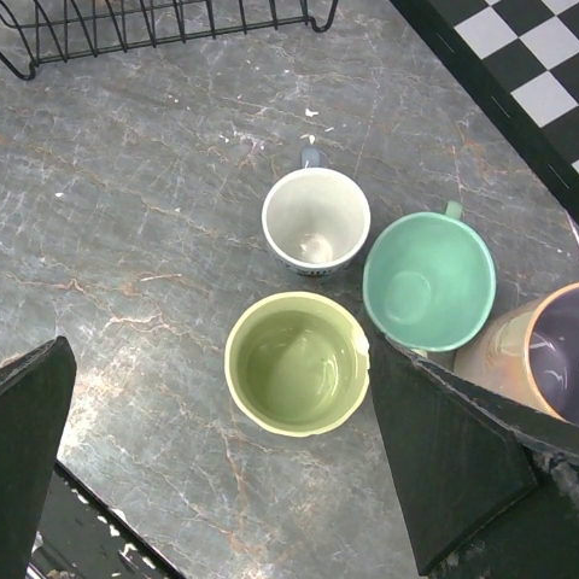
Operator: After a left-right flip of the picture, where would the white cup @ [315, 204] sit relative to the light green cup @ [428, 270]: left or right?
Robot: right
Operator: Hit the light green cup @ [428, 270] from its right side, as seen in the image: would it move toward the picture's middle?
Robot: yes
